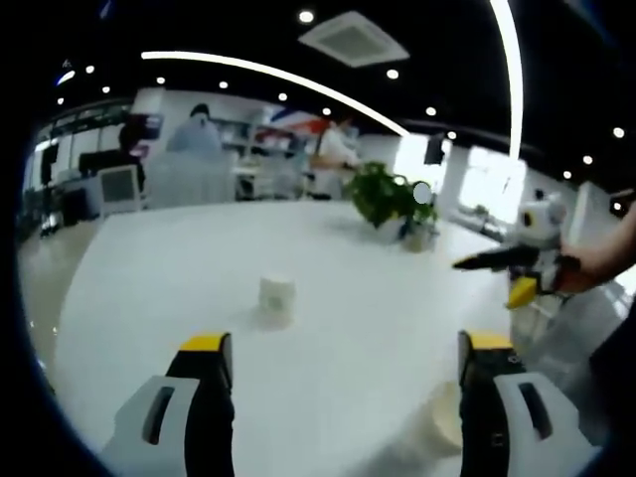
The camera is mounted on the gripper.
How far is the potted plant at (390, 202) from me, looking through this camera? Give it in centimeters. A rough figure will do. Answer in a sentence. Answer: From where the picture was taken, the potted plant at (390, 202) is about 74 cm away.
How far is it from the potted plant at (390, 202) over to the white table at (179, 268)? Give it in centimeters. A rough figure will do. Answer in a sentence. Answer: The actual distance between the potted plant at (390, 202) and the white table at (179, 268) is close to 69 cm.
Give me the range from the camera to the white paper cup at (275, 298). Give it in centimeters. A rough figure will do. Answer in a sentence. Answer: In camera coordinates, the white paper cup at (275, 298) has a depth of 29 cm.
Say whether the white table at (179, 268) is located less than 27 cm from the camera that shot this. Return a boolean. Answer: false
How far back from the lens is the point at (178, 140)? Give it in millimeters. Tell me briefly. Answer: The point at (178, 140) sits 1448 mm from the camera.
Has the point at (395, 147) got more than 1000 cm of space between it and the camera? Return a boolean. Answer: false
